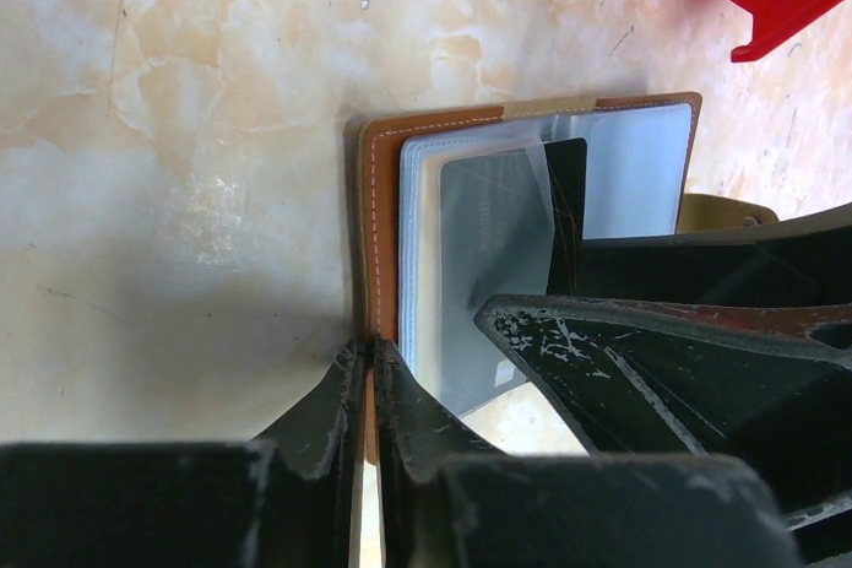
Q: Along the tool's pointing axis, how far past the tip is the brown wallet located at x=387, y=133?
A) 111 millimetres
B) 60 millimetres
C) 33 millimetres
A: C
